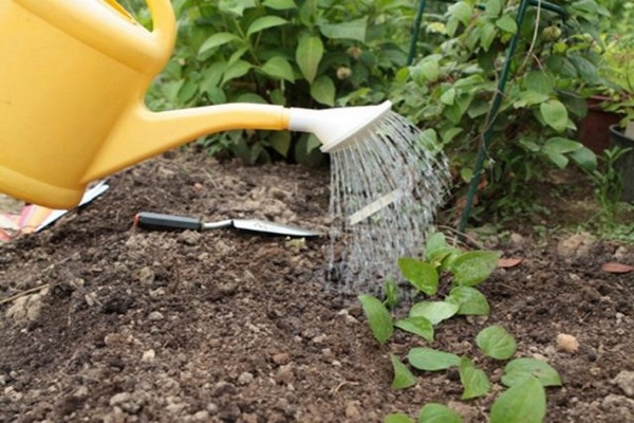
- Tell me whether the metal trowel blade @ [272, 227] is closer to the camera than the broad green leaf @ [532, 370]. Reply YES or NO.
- NO
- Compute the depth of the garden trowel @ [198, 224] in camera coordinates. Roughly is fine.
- 179 cm
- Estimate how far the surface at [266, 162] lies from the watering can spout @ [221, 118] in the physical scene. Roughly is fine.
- 68 cm
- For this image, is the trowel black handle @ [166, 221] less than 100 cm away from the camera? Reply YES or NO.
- NO
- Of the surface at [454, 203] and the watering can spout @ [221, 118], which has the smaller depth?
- the watering can spout @ [221, 118]
